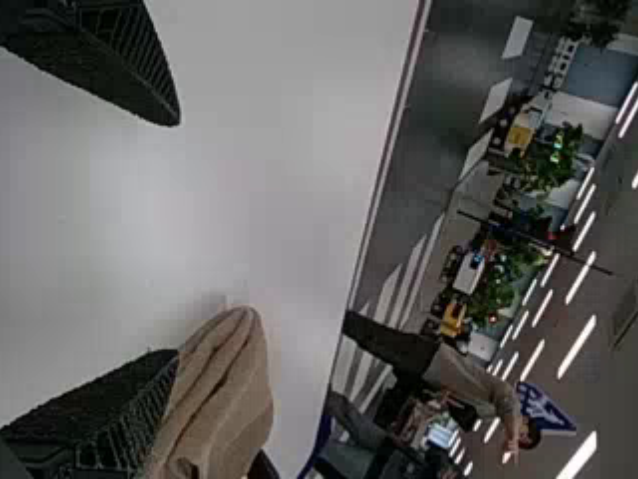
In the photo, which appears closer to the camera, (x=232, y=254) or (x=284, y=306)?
(x=232, y=254)

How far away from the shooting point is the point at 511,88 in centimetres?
704.7

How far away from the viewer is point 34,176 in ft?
0.676

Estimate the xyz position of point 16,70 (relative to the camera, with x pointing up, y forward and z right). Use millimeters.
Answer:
(68, 182, -121)

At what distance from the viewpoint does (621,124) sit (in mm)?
8426

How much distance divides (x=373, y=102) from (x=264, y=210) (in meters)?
0.199

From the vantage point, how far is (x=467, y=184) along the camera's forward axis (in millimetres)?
6881

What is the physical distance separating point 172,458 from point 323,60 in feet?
1.089

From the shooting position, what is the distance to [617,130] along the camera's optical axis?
843.6cm

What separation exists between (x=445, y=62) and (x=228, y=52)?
382.7cm

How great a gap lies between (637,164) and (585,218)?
5.684 feet

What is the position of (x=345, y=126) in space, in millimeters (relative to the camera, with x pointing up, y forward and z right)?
(119, 456, 29)

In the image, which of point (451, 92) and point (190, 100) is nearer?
point (190, 100)

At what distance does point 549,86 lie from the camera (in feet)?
29.771

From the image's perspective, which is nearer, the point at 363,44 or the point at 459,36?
the point at 363,44

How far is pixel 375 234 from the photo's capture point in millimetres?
3828

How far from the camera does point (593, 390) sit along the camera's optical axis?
4883mm
